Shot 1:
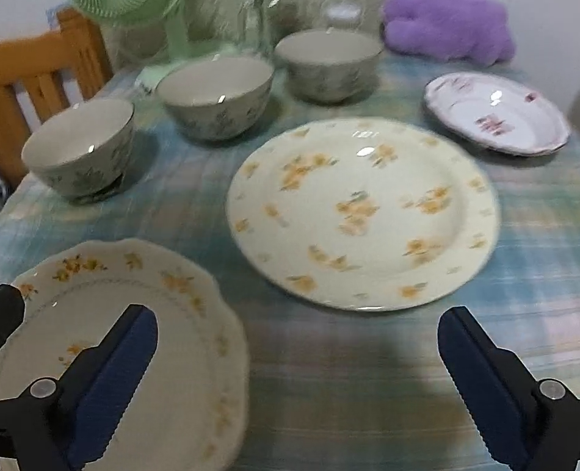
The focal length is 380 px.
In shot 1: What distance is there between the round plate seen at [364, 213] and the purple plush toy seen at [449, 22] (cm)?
40cm

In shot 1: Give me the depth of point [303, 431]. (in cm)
19cm

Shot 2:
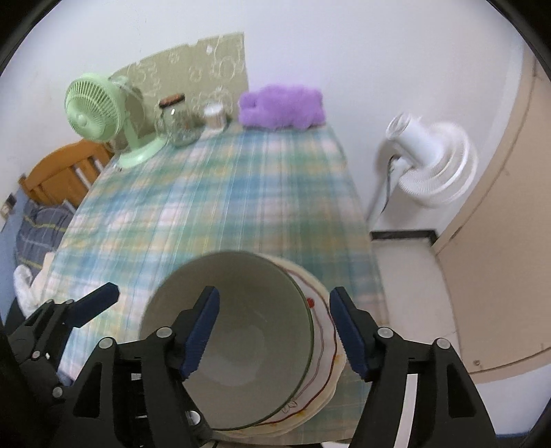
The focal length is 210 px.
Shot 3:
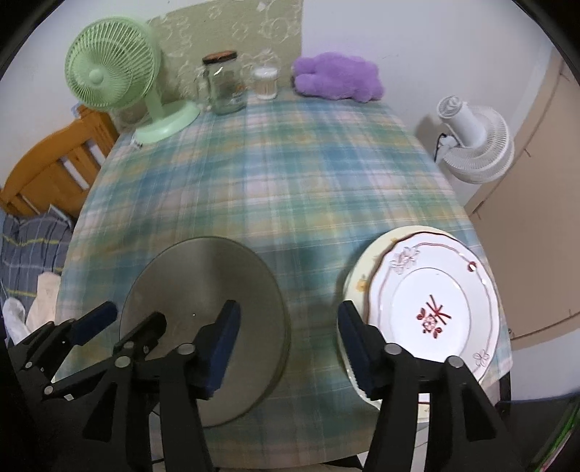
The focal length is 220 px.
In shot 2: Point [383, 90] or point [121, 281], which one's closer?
Point [121, 281]

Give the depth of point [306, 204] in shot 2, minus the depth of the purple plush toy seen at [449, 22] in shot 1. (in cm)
-12cm

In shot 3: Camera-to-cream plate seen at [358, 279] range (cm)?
20cm

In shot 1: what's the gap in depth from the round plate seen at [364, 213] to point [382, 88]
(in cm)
16cm

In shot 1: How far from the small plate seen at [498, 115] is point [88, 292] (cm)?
47cm

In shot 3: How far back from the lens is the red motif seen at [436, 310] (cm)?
19cm

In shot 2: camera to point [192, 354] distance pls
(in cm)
7cm

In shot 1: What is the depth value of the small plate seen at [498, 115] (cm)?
39cm

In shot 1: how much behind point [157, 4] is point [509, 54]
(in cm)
10cm

